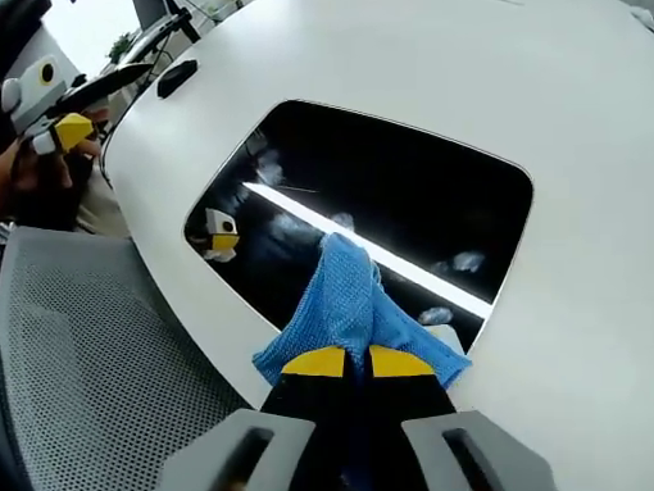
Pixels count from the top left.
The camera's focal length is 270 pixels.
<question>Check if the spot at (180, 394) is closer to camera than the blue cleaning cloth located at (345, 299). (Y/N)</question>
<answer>N.</answer>
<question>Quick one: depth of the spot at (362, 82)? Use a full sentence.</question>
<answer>Seen from the camera, the spot at (362, 82) lies at a depth of 21.3 centimetres.</answer>
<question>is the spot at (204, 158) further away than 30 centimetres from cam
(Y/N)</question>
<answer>N.</answer>
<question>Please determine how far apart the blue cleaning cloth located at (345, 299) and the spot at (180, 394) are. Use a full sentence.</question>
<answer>As the crow flies, the blue cleaning cloth located at (345, 299) to the spot at (180, 394) is 16.3 centimetres.</answer>
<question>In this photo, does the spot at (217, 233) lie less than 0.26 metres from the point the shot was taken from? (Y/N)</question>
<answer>Y.</answer>
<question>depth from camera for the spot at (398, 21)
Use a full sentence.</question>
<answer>Looking through the camera, the spot at (398, 21) is about 24.9 centimetres away.</answer>
